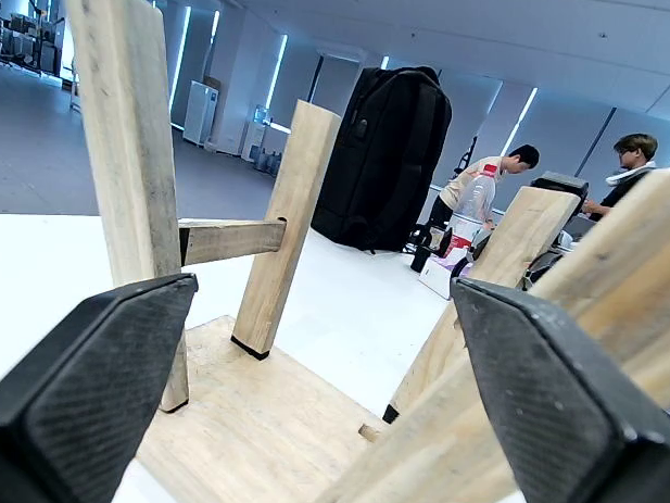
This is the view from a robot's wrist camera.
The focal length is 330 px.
Q1. What's the camera's distance to pixel (172,284)?
A1. 88 mm

Q2. need distance pixel (599,266) to pixel (475,460)
A2. 71 mm

Q3. Pixel (399,198) or pixel (397,455), farther from camera?
A3. pixel (399,198)

Q4. depth of pixel (599,266)
A4. 90 mm

Q5. Of pixel (475,460) and pixel (139,296), which one is farther from the camera?
A5. pixel (475,460)

Q6. Is distance camera to pixel (341,235) smaller than 1000 mm? (yes/no)
A6. yes

